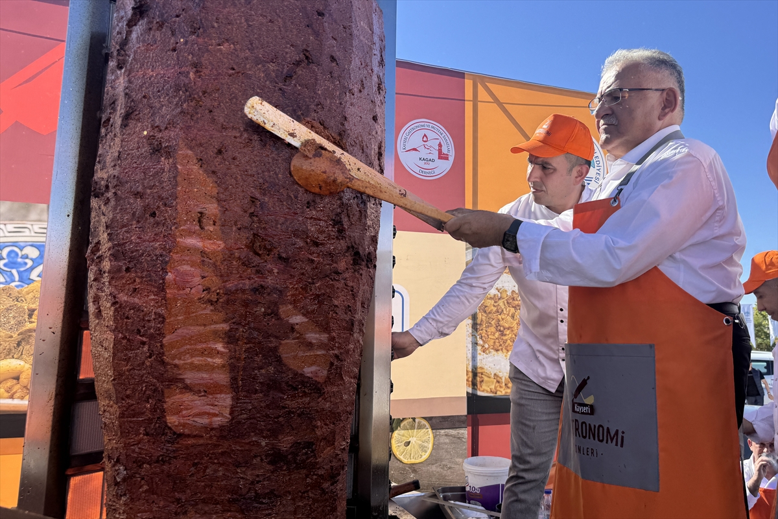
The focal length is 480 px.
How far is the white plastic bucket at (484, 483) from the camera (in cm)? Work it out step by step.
Opposite edges: (487, 456), (487, 510)
Physical size ≈ 32.8 cm
Size in pixels = 510 - 456 = 54 px
Distance = focal length · physical size / size in pixels = 480 · 32.8 / 54 = 291.6 cm
